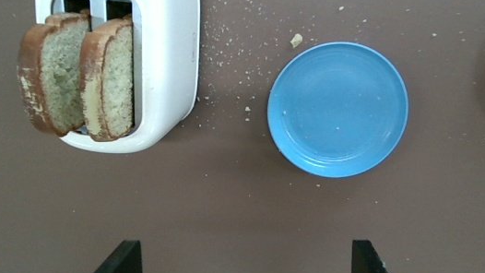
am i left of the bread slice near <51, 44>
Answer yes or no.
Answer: no
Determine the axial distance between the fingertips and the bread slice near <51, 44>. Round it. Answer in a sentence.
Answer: Looking down the gripper's axis, the fingertips are behind the bread slice near <51, 44> by 14 centimeters.
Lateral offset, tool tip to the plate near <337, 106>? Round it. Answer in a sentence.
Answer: To line the gripper up with the plate near <337, 106>, it needs to move 11 centimeters right.
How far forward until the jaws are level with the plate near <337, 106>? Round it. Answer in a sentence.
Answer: Only counting the approach direction, the plate near <337, 106> is forward of the fingertip plane by 36 centimeters.
